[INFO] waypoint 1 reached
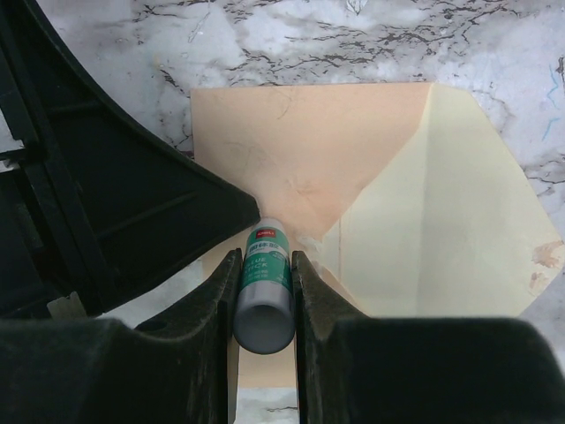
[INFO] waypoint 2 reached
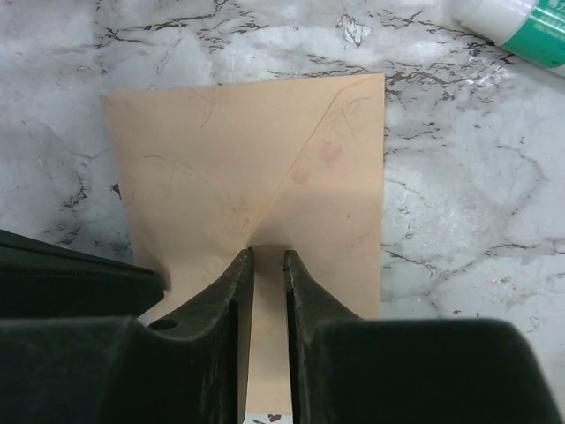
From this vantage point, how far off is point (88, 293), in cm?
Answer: Approximately 12.8 cm
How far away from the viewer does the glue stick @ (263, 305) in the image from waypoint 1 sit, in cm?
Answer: Approximately 10.3 cm
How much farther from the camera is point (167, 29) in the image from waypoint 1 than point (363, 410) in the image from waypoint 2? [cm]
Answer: 12.9 cm
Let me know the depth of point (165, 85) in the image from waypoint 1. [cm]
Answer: Approximately 16.3 cm
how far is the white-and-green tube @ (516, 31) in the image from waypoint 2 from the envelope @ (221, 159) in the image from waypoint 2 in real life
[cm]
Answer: Approximately 10.9 cm
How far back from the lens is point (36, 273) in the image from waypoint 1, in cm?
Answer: Approximately 8.7 cm
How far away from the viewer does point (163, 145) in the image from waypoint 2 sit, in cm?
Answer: Approximately 14.4 cm
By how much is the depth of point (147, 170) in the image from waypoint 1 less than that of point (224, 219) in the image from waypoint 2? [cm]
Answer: 2.3 cm
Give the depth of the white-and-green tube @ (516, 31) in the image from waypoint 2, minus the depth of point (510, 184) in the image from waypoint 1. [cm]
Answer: -6.5 cm
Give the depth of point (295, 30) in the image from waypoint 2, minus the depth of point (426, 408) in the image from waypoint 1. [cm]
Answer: 9.7 cm
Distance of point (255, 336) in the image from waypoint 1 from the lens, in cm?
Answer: Approximately 10.6 cm
